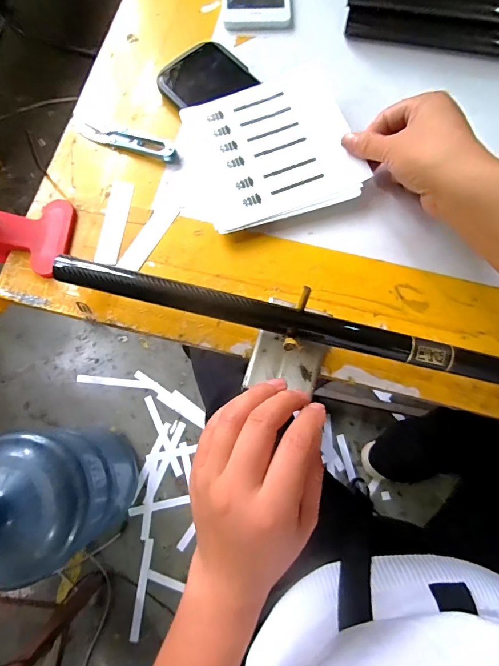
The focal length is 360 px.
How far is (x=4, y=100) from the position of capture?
1.213 meters

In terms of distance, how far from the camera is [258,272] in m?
0.327

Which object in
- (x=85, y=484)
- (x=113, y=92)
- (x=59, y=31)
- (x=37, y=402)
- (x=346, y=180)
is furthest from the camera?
(x=59, y=31)

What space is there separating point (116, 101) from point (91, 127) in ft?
0.130

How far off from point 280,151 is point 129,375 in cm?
82.3

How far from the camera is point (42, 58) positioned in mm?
1253

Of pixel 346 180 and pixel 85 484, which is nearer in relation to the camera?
pixel 346 180

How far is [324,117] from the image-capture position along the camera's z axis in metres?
0.340

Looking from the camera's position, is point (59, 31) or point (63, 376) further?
point (59, 31)

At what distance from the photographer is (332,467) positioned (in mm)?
965

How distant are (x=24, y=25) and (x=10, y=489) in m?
1.469

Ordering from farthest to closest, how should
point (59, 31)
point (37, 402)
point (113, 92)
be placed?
1. point (59, 31)
2. point (37, 402)
3. point (113, 92)

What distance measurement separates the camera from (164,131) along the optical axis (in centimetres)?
35.6

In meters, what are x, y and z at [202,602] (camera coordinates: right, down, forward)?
(-0.030, 0.171, 0.232)

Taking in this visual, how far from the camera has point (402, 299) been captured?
0.321m

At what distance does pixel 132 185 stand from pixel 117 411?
77.3 cm

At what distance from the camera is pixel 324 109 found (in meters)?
0.342

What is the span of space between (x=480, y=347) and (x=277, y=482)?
0.723 ft

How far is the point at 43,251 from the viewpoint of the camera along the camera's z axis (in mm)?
325

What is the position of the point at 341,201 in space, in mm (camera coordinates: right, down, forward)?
(84, -120, 331)

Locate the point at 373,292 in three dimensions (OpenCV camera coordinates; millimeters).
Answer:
(110, -36, 323)

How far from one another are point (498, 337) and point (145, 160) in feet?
1.183

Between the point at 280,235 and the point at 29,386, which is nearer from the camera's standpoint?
the point at 280,235
